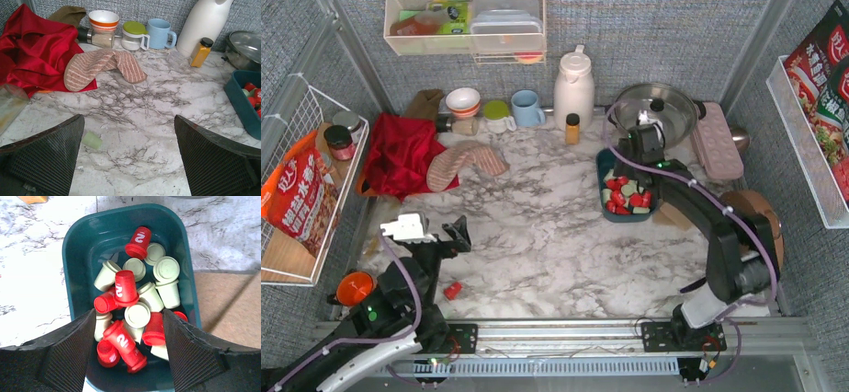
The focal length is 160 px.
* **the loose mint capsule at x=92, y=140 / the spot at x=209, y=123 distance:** 33.1 cm
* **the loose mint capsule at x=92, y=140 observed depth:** 34.7 cm
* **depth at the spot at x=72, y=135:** 11.8 cm
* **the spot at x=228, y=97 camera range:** 54.2 cm
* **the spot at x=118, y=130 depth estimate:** 39.9 cm
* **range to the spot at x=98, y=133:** 38.7 cm
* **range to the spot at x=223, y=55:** 71.3 cm
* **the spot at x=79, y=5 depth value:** 63.2 cm
